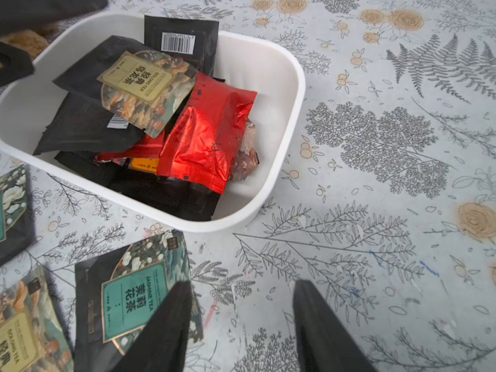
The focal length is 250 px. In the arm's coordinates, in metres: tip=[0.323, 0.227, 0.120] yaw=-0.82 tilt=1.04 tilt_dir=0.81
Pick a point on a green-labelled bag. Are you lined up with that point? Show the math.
Green-labelled bag: at (132, 295)
Where the gripper would land if lowered vertically: (255, 308)
Error right in the picture ≈ -0.091 m
Error up in the picture ≈ 0.006 m
Picture right, in the arm's axes = (cos(yaw), sin(yaw)) = (cos(-0.82), sin(-0.82)) = (0.682, -0.731)
Picture up, in the arm's axes = (-sin(yaw), cos(yaw)) = (0.731, 0.682)
Move = error right × picture right + error up × picture up = -0.091 × (0.682, -0.731) + 0.006 × (0.731, 0.682) = (-0.058, 0.071) m
Target = tip + move = (0.323, 0.227) + (-0.058, 0.071) = (0.265, 0.298) m
Length of the move = √((-0.058)² + 0.071²) = 0.092 m
Lined up (within 0.02 m)? 0.092 ≥ 0.02, so no
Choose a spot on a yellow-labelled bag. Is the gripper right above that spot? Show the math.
Yellow-labelled bag: at (140, 82)
Where the gripper would land if lowered vertically: (255, 308)
Error right in the picture ≈ -0.088 m
Error up in the picture ≈ 0.142 m
Picture right, in the arm's axes = (cos(yaw), sin(yaw)) = (cos(-0.82), sin(-0.82)) = (0.682, -0.731)
Picture up, in the arm's axes = (-sin(yaw), cos(yaw)) = (0.731, 0.682)
Move = error right × picture right + error up × picture up = -0.088 × (0.682, -0.731) + 0.142 × (0.731, 0.682) = (0.044, 0.161) m
Target = tip + move = (0.323, 0.227) + (0.044, 0.161) = (0.367, 0.388) m
Length of the move = √(0.044² + 0.161²) = 0.167 m
Lined up (within 0.02 m)? 0.167 ≥ 0.02, so no
